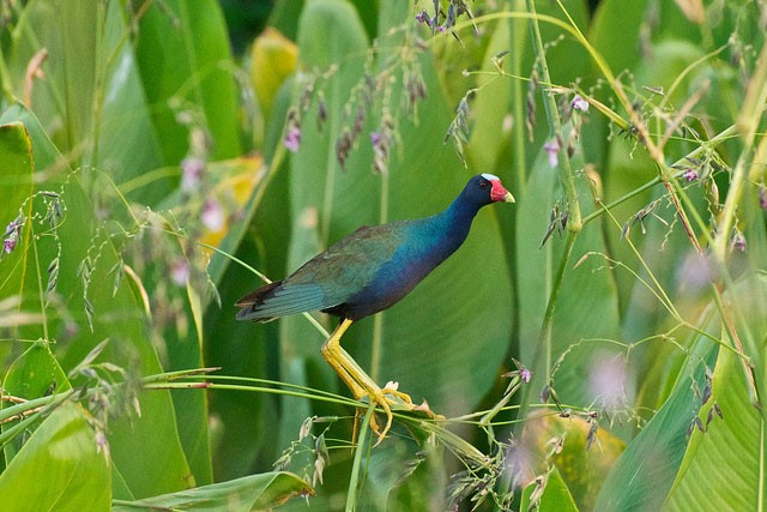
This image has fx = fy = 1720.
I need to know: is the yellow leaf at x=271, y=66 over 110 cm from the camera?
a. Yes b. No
a
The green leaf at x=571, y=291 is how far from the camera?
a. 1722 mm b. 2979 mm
a
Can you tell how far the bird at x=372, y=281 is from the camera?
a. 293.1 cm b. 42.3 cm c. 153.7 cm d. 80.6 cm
c
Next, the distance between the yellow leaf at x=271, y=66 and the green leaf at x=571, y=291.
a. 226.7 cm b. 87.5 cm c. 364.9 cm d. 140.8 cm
b
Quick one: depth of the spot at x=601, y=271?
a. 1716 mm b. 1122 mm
a
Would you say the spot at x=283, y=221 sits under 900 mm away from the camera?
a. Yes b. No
b
